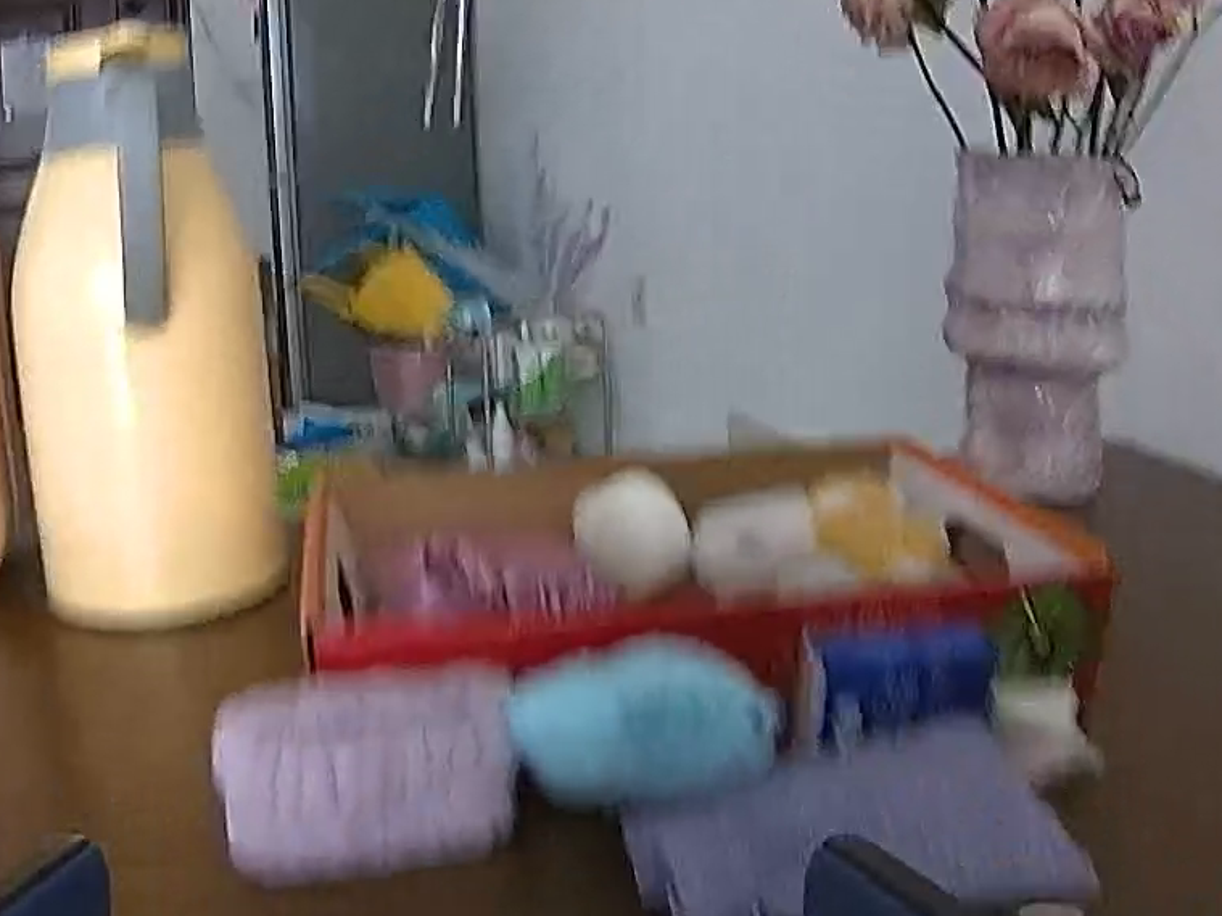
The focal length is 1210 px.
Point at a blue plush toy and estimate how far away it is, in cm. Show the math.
Pixel: (633, 723)
Endpoints: (514, 743), (772, 698)
Span in pixels = √((772 - 514)² + (743 - 698)²) = 262 px
True span ≈ 8.5 cm
Depth = focal length × true span / span in pixels = 1210 × 8.5 / 262 = 39.3 cm
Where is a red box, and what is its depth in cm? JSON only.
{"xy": [366, 504], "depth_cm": 63.5}
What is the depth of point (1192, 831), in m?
0.370
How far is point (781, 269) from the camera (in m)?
1.570
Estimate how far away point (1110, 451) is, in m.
0.878
